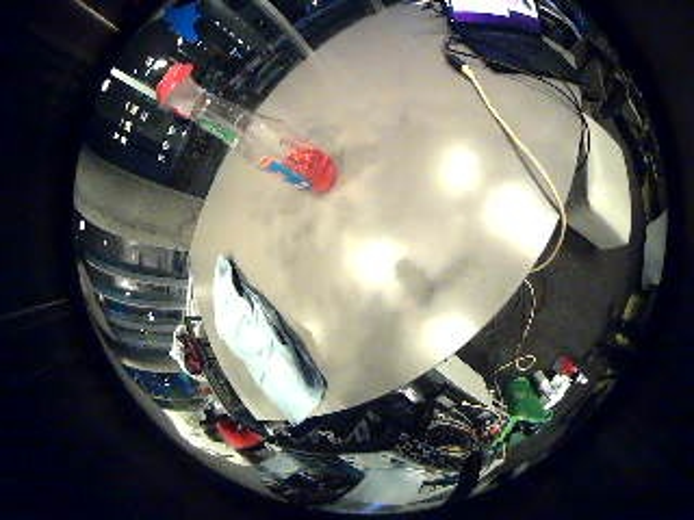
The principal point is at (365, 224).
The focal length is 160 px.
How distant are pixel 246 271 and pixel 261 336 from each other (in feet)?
0.533

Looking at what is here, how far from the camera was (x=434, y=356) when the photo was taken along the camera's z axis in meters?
0.152

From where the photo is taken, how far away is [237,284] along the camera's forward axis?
0.317 metres

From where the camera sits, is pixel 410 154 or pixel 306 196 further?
pixel 306 196

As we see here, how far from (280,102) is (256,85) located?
2374 millimetres

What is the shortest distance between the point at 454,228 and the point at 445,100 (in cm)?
22.1

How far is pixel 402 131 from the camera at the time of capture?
24.5 cm

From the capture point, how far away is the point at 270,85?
1671mm

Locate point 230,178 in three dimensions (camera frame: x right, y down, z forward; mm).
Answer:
(-534, -148, 497)

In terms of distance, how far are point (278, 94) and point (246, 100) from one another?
90.31 inches

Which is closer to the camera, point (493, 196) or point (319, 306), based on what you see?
point (493, 196)

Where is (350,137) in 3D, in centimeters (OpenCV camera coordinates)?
(-3.6, -14.8, 28.5)

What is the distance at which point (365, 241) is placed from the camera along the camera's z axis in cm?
22.5

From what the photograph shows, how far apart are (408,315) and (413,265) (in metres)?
0.063

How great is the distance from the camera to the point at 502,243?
0.513ft

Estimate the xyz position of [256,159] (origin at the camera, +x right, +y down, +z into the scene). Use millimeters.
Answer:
(-133, -69, 163)

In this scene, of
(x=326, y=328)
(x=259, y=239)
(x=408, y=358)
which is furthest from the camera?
(x=259, y=239)

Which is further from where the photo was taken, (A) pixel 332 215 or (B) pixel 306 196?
(B) pixel 306 196

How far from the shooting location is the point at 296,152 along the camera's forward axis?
7.32 inches

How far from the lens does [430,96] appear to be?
241mm

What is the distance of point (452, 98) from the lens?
8.82 inches

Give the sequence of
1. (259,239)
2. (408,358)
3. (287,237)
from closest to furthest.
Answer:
(408,358) < (287,237) < (259,239)

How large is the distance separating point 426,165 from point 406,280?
0.156 metres
